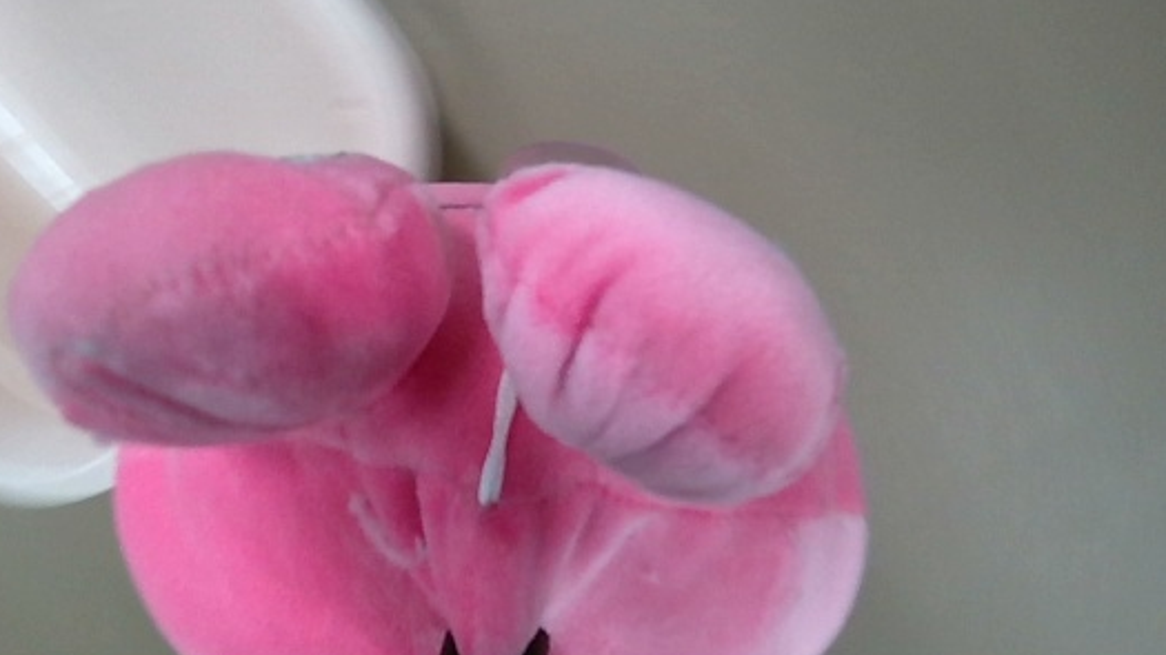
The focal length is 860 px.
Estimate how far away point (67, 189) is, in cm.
41.6
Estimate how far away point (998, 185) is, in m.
0.402
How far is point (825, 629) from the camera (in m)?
0.168
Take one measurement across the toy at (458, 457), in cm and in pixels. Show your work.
True size ≈ 13.8 cm
Endpoints: (121, 464), (854, 450)
Apparent size = √((854 - 121)² + (464 - 450)²) = 733 px
